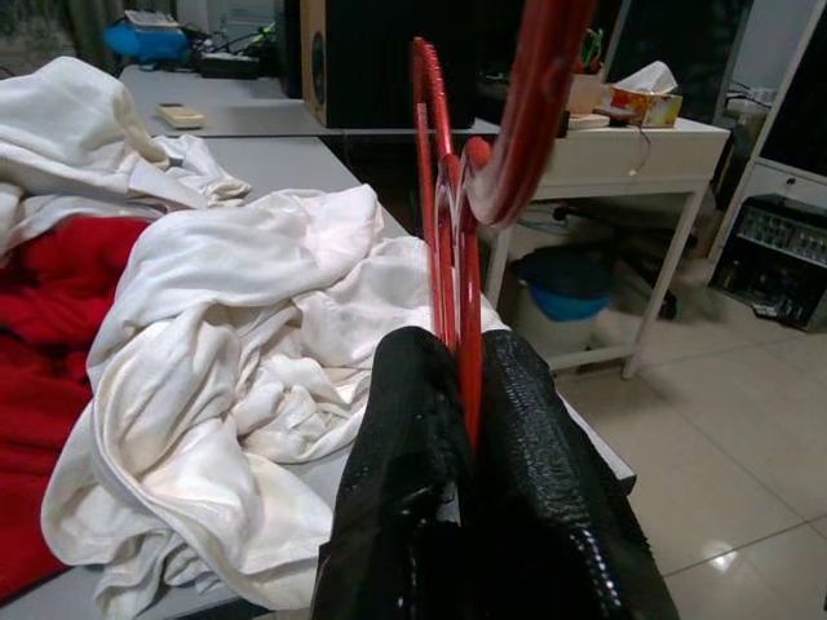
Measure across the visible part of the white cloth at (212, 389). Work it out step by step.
Real size ≈ 12.6 cm
Endpoints: (96, 338), (341, 447)
Size in the image = √((341 - 96)² + (447 - 338)²) = 268 px
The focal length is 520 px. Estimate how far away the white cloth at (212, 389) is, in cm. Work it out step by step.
Distance from the camera = focal length × real size / size in the image = 520 × 12.6 / 268 = 24.4 cm
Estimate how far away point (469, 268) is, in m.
0.078
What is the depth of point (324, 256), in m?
0.337
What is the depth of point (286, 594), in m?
0.195
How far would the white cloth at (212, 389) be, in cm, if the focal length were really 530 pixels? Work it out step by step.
Distance from the camera = focal length × real size / size in the image = 530 × 12.6 / 268 = 24.9 cm
